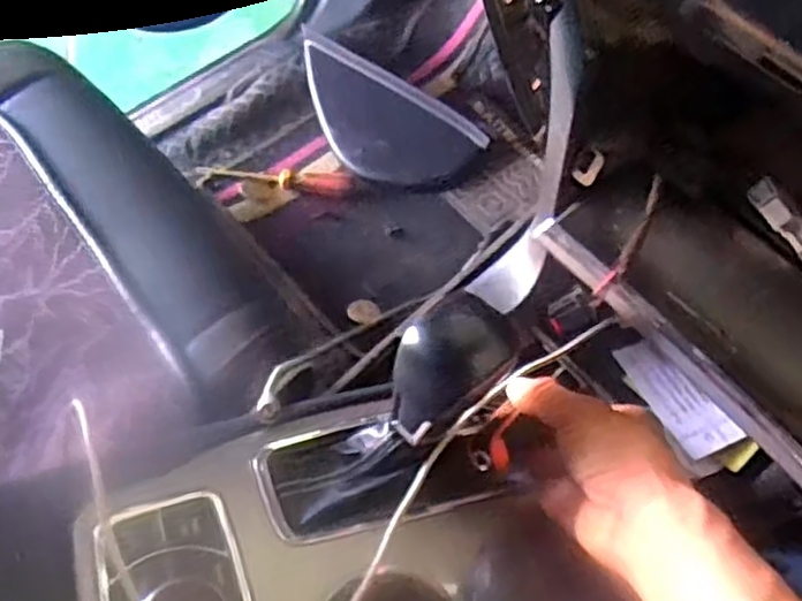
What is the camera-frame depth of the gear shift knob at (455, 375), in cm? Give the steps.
Edges: (393, 422), (506, 317)
Physical size across the view ≈ 8.8 cm
Size in the image = sqrt((506 - 393)^2 + (422 - 317)^2) = 154 px
Focal length ≈ 790 px
Depth = focal length * physical size / size in the image = 790 * 8.8 / 154 = 45.1 cm
